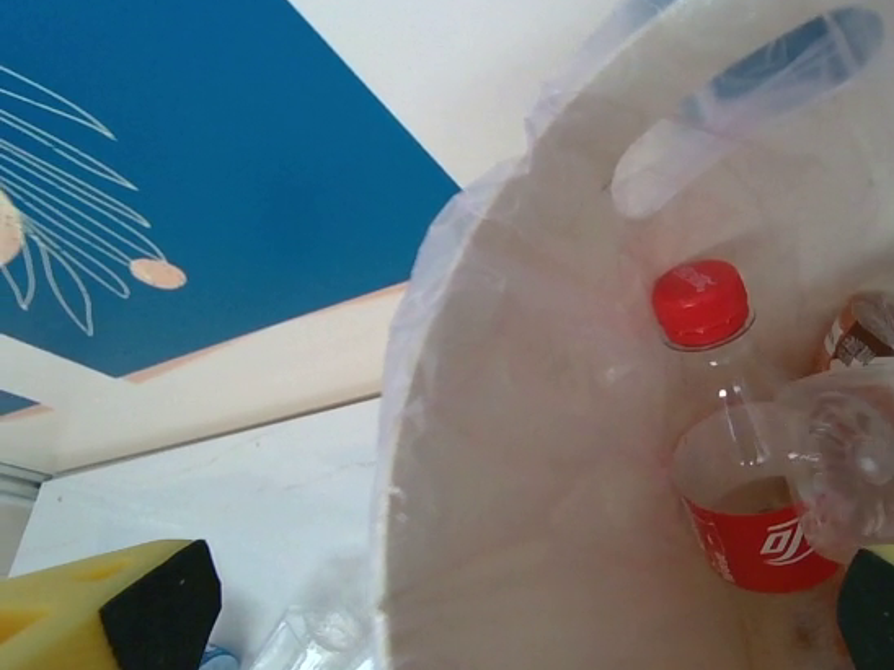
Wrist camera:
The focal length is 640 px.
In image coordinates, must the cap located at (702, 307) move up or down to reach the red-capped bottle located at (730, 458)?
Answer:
down
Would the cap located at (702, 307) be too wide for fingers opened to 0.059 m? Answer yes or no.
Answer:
no
